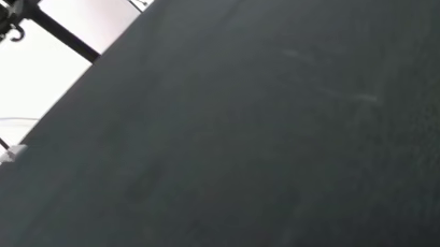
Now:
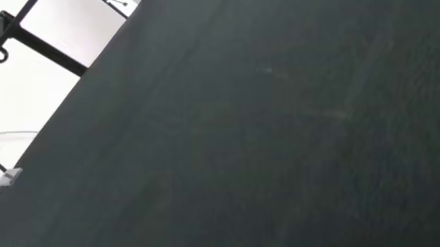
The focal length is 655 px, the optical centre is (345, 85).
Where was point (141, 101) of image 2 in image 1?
[155, 83]
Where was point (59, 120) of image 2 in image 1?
[69, 100]
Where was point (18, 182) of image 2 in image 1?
[21, 158]
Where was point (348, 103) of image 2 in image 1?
[377, 88]
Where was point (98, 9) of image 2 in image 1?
[118, 2]
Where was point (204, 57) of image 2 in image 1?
[225, 42]
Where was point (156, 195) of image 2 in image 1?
[163, 175]
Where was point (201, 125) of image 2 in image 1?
[217, 107]
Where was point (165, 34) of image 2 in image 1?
[185, 20]
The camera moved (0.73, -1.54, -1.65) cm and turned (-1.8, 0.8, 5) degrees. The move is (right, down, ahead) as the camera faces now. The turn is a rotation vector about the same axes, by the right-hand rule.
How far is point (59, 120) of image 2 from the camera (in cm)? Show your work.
In image 1: (69, 100)
Lens distortion: small
With the camera's turn undone = (69, 100) rotated by (1.8, -0.8, -5) degrees = (60, 104)
Disparity in y = 104 - 120 = -16 px
Pixels from centre = 104 - 85 = 19 px
Depth = (focal length × move down - pixels from centre × move ahead) / disparity = (655 × (-1.54) - 19 × (-1.65)) / (-16) = (-1008.7 - (-31.35)) / (-16) = -977.35 / (-16) = 61.1 cm
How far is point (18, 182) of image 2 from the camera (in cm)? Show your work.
In image 1: (21, 158)
Lens distortion: too large to triangulate
Depth by eye ≈ 57.3 cm
